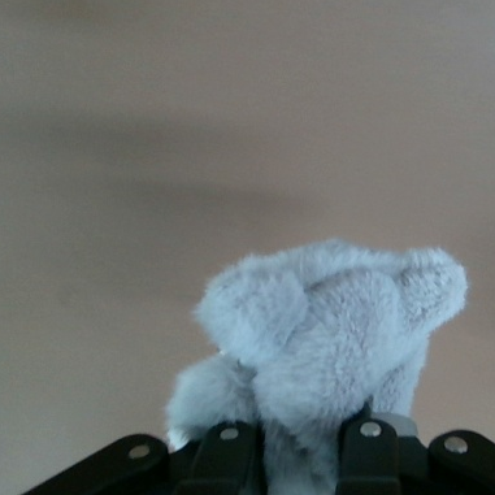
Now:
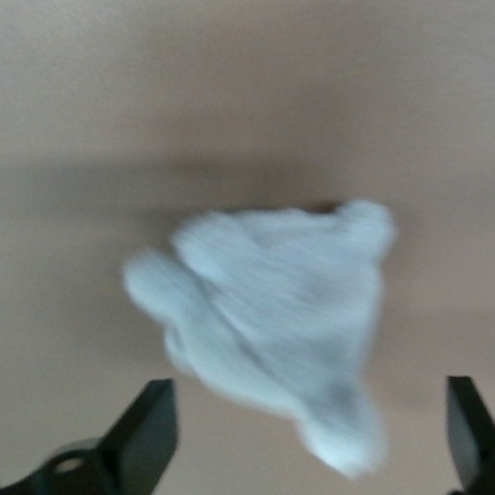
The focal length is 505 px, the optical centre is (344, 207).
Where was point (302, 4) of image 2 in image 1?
[193, 0]
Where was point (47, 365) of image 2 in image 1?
[11, 233]
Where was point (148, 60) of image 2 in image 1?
[90, 27]
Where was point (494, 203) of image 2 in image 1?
[315, 142]
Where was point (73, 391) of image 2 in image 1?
[29, 252]
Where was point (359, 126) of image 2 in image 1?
[229, 84]
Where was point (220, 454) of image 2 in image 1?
[130, 301]
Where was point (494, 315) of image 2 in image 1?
[314, 217]
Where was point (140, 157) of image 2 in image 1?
[82, 93]
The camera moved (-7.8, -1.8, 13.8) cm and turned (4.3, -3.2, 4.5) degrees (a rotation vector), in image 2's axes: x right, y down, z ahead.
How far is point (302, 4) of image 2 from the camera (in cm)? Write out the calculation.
Match in image 1: (193, 0)
Lens distortion: small
With the camera's turn undone = (193, 0) rotated by (-4.3, 3.2, -4.5) degrees = (213, 57)
Disparity in x = 213 − 302 = -89 px
Pixels from centre = 213 − 344 = -131 px
Depth = (focal length × move right − pixels from centre × move ahead) ÷ disparity = (505 × (-7.8) − (-131) × 13.8) ÷ (-89) = (-3939 − (-1807.8)) ÷ (-89) = -2131.2 ÷ (-89) = 23.9 cm
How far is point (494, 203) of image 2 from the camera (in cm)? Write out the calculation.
Match in image 1: (315, 142)
Lens distortion: small
With the camera's turn undone = (315, 142) rotated by (-4.3, 3.2, -4.5) degrees = (340, 182)
Disparity in x = 340 − 494 = -154 px
Pixels from centre = 340 − 344 = -4 px
Depth = (focal length × move right − pixels from centre × move ahead) ÷ disparity = (505 × (-7.8) − (-4) × 13.8) ÷ (-154) = (-3939 − (-55.2)) ÷ (-154) = -3883.8 ÷ (-154) = 25.2 cm
